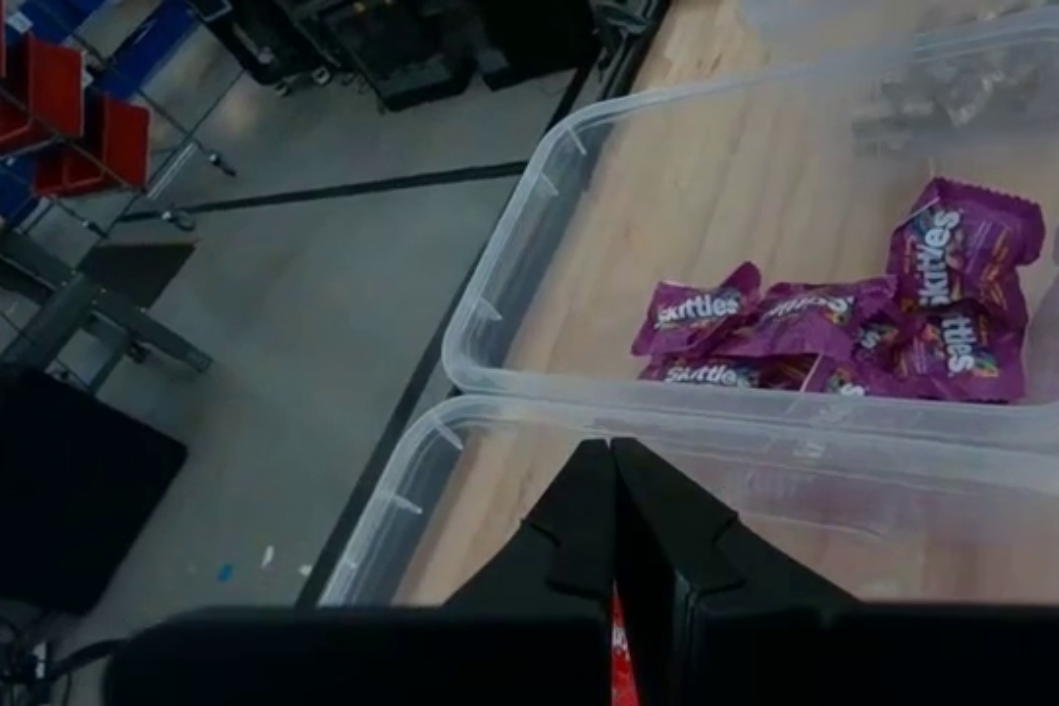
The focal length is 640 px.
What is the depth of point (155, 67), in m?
3.643
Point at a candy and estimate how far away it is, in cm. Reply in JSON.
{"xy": [697, 314], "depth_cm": 38.9}
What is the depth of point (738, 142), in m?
0.507
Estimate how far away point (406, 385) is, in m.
1.869
